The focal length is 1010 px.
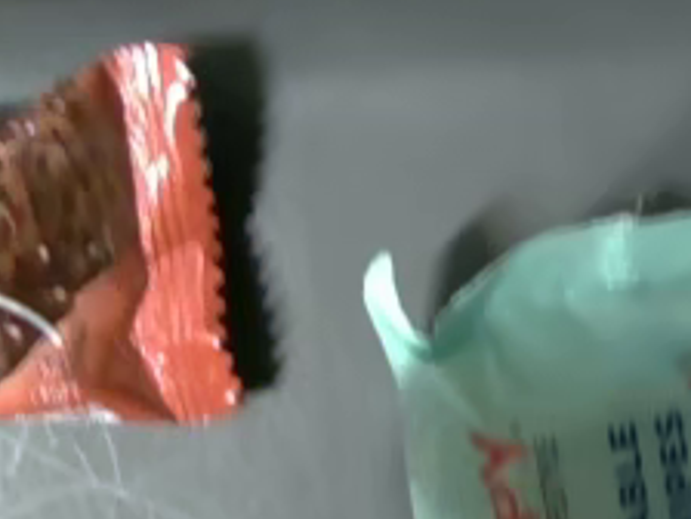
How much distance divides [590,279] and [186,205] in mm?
56

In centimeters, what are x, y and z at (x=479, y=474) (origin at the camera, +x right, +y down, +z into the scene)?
(1.6, 2.6, 12.0)

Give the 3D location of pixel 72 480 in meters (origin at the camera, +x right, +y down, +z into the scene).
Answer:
(-0.041, 0.034, 0.157)

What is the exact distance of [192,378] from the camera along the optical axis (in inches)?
5.73

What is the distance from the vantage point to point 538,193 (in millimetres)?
142

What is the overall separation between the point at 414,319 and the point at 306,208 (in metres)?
0.022

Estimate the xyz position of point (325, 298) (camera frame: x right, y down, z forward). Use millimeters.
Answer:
(-2, 6, 148)

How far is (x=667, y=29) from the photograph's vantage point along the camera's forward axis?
137 millimetres

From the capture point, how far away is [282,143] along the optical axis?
5.81 inches

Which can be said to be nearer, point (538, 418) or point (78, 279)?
point (538, 418)

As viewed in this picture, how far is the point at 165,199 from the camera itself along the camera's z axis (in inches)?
5.62

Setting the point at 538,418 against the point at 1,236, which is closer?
the point at 538,418

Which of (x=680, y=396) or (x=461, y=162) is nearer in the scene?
(x=680, y=396)

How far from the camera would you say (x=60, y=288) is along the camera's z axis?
142 mm

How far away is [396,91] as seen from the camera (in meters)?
0.144

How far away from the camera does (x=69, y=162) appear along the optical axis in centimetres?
14.2

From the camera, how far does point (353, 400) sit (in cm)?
14.9

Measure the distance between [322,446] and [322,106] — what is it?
4.9 centimetres

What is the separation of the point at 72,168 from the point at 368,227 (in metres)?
0.040

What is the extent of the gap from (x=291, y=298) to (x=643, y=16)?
0.064 metres

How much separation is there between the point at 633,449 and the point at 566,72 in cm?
5.4
